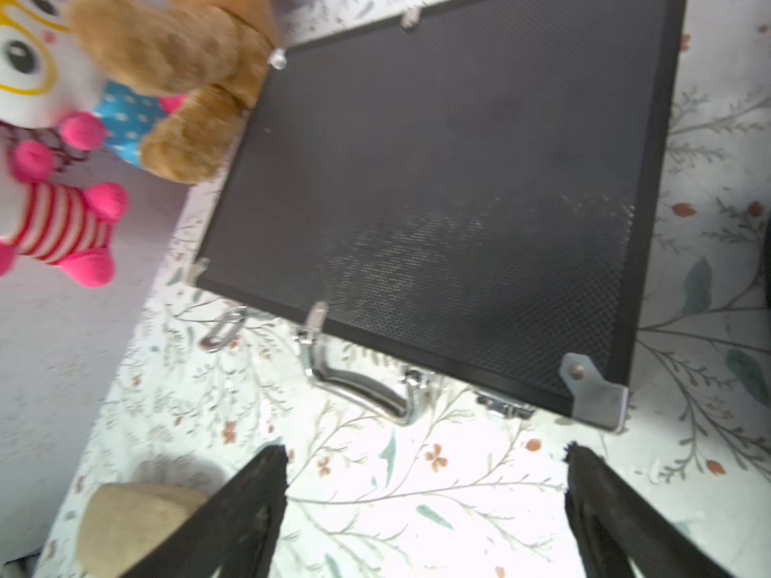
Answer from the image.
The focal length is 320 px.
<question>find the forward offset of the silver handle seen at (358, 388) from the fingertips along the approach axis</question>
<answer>11.2 centimetres</answer>
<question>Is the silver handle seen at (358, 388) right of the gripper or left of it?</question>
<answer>left</answer>
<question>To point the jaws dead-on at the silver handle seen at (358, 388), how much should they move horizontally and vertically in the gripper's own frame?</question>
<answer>left: 5.0 centimetres, then down: 7.8 centimetres</answer>
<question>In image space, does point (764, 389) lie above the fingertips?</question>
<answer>yes</answer>
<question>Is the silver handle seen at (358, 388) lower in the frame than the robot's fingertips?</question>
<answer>no</answer>
